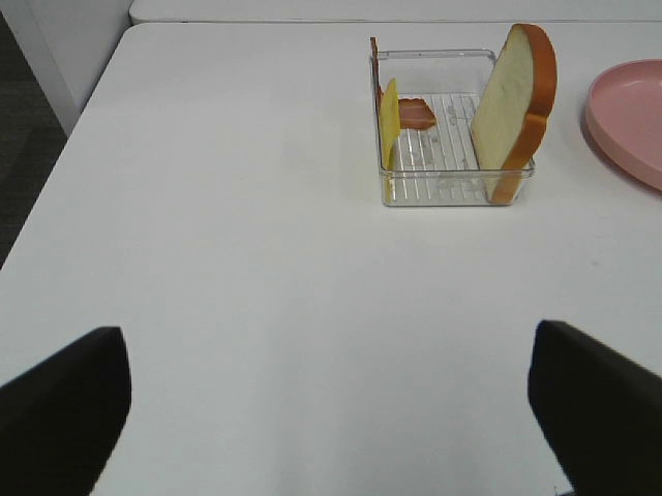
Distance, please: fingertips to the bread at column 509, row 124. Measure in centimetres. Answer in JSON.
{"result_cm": 37.1}
